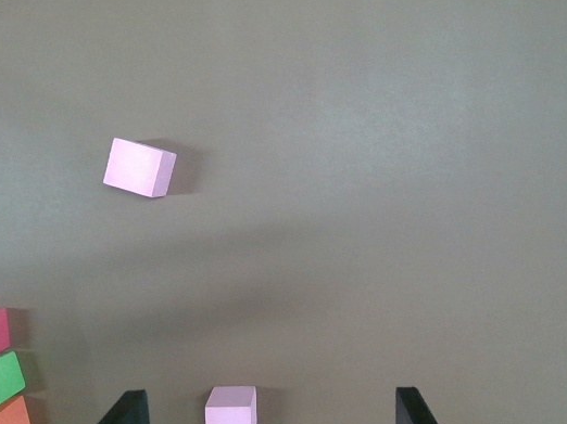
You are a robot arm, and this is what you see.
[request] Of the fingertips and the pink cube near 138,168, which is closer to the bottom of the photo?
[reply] the fingertips
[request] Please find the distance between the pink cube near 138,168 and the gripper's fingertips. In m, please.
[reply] 0.427 m
